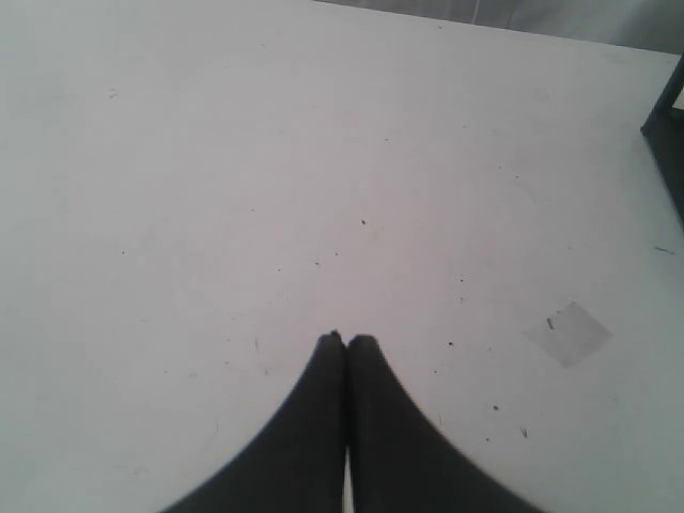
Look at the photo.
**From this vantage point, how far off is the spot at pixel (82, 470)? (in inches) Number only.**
9.4

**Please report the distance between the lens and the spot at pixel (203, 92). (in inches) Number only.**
20.4

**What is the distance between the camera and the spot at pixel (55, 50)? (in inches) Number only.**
21.7

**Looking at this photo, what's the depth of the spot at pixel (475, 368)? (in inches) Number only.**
12.1

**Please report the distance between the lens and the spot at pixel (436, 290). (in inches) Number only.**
13.9

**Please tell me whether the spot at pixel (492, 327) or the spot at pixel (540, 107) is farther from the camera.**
spot at pixel (540, 107)

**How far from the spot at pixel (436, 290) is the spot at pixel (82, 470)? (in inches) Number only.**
8.8

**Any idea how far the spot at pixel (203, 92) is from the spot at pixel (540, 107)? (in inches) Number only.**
13.6

